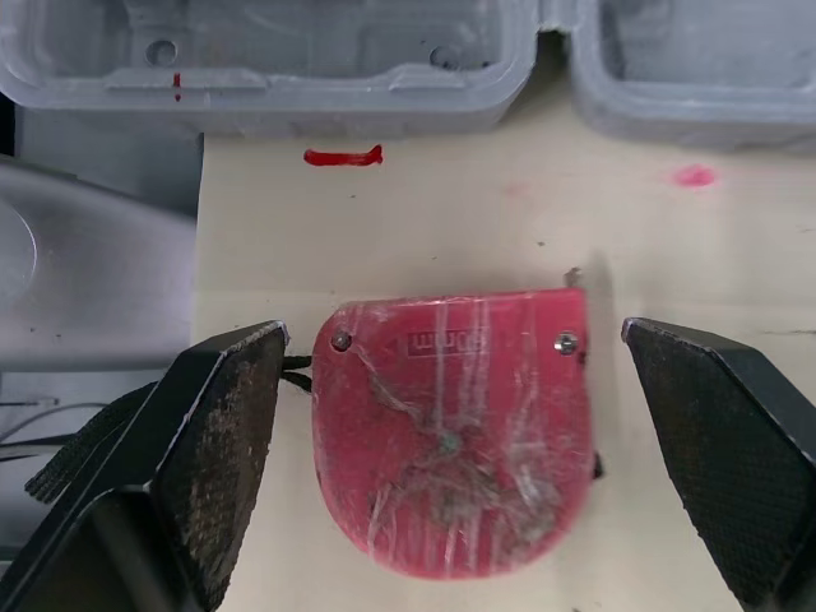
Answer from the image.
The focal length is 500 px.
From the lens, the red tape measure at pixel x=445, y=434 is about 9.2 cm away.
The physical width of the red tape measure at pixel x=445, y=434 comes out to 5.3 cm.
